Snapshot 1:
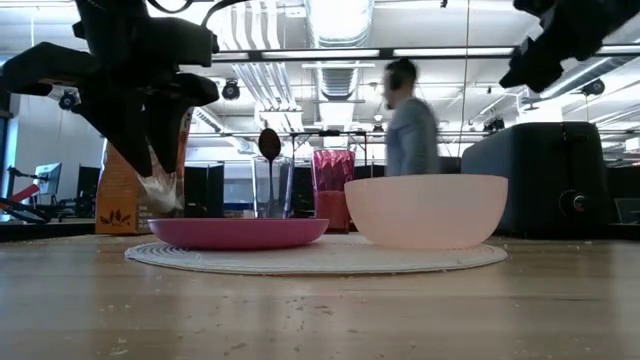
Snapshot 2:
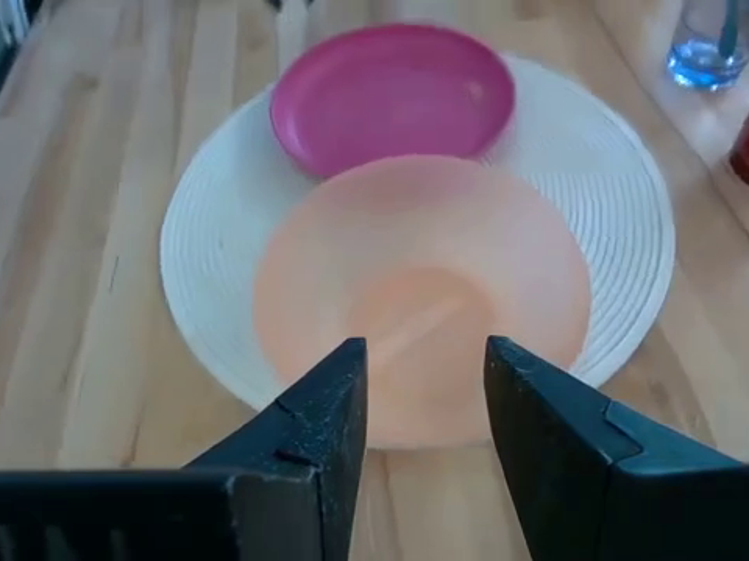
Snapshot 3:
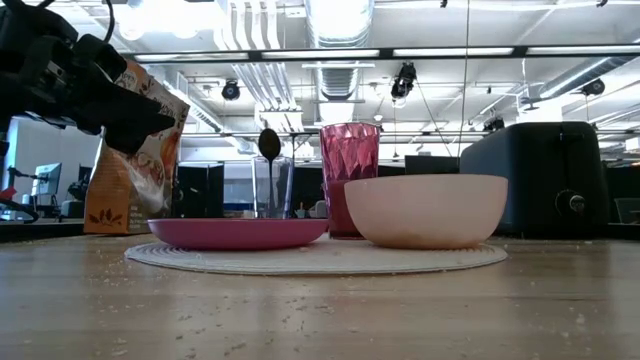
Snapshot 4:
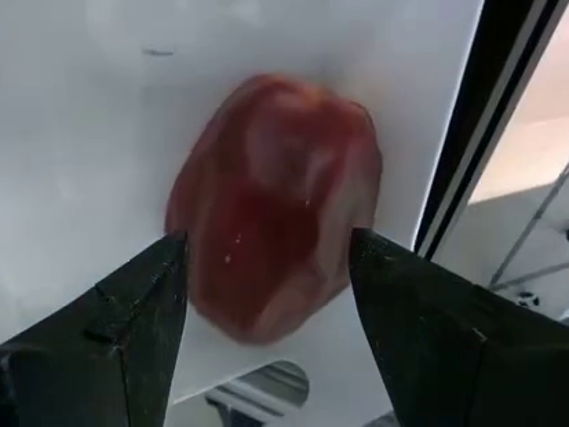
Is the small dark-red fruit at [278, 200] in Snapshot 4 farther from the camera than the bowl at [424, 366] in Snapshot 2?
no
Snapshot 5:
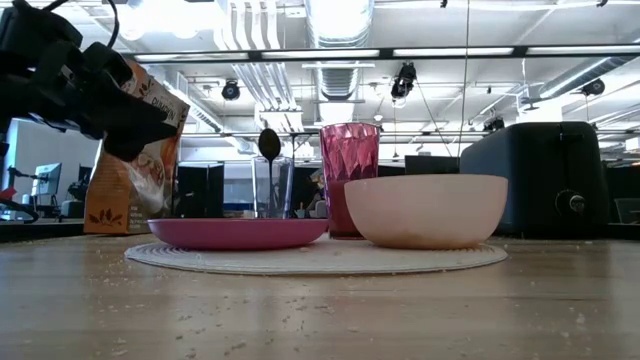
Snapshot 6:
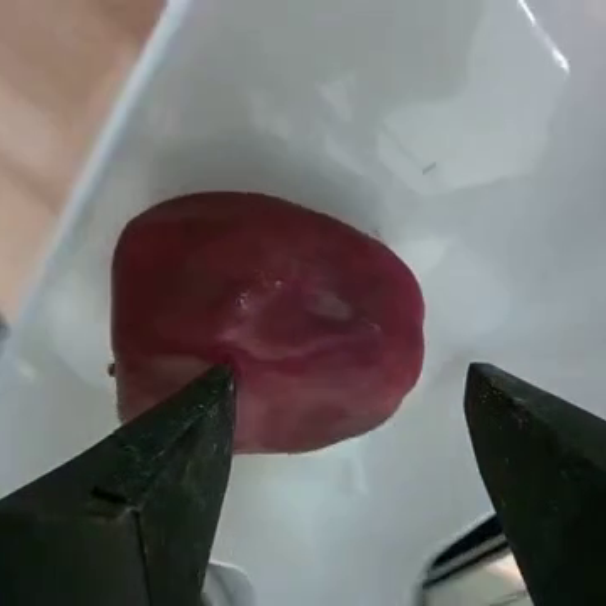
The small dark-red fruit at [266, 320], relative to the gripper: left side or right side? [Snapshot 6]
left
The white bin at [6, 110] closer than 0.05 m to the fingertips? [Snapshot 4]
no
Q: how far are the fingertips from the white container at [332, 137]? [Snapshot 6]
0.074 m
